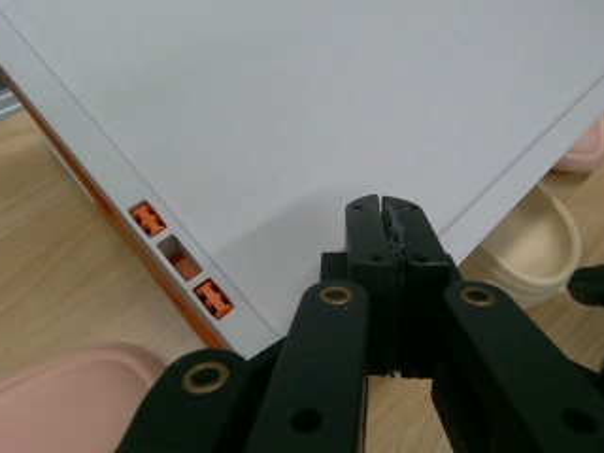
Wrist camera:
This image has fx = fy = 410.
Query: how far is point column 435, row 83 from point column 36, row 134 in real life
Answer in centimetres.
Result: 29.4 cm
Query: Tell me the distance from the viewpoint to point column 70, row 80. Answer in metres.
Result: 0.121 m
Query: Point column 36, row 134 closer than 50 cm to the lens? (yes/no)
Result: yes
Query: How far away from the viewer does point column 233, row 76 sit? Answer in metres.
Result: 0.127 m
